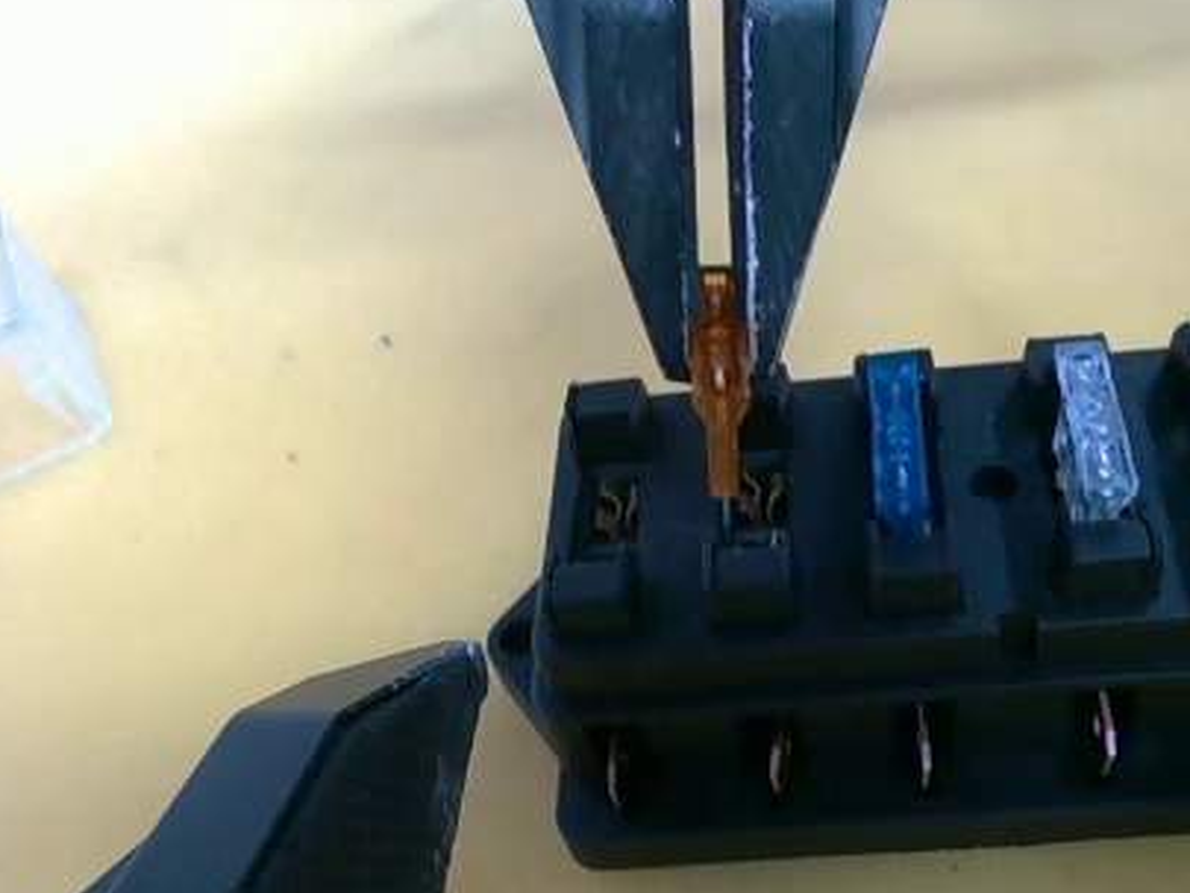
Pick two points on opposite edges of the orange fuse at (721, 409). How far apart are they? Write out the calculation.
True size ≈ 2.2 cm
Edge pixels: (721, 268), (721, 497)
Size in the image = 497 − 268 = 229 px
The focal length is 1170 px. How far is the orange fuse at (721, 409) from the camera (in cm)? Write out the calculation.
Depth = focal length × true size / size in the image = 1170 × 2.2 / 229 = 11.2 cm
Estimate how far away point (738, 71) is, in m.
0.087
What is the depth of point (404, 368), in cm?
17.6
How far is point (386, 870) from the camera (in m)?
0.084
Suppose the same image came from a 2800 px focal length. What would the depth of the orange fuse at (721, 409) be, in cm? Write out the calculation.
Depth = focal length × true size / size in the image = 2800 × 2.2 / 229 = 26.9 cm
